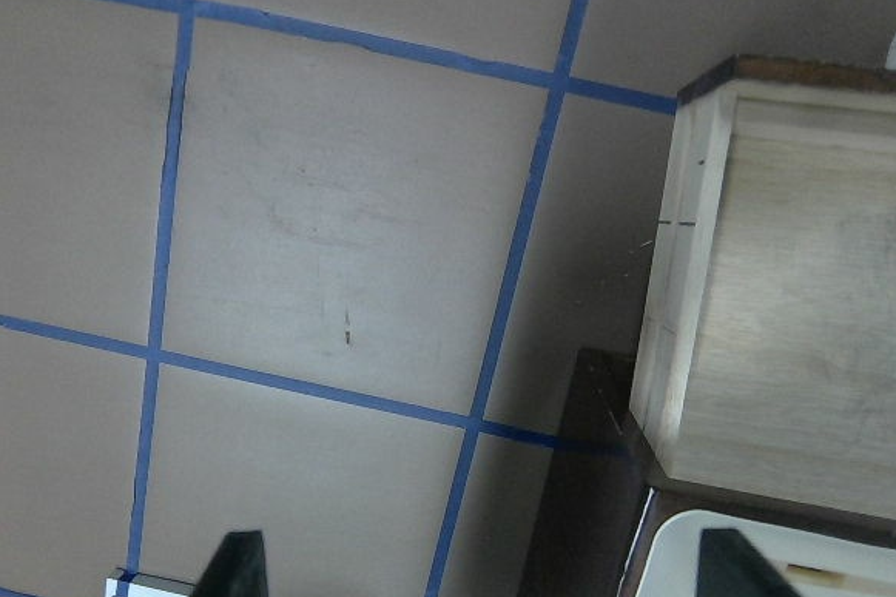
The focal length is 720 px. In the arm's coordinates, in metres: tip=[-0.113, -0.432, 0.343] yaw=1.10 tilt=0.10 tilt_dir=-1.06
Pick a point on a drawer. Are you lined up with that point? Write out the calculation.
Drawer: pixel (804, 270)
Going straight down, the gripper lands at: (485, 272)
Gap right in the image ≈ 0.156 m
Gap up in the image ≈ 0.019 m
Image right, in the arm's axes = (cos(yaw), sin(yaw)) = (cos(1.10), sin(1.10)) = (0.454, 0.891)
Image up, in the arm's axes = (-sin(yaw), cos(yaw)) = (-0.891, 0.454)
Move = gap right × image right + gap up × image up = 0.156 × (0.454, 0.891) + 0.019 × (-0.891, 0.454) = (0.054, 0.148) m
New position = tip + move = (-0.113, -0.432) + (0.054, 0.148) = (-0.059, -0.284) m
Length of the move = √(0.054² + 0.148²) = 0.158 m
Lined up (within 0.02 m)? 0.158 ≥ 0.02, so no
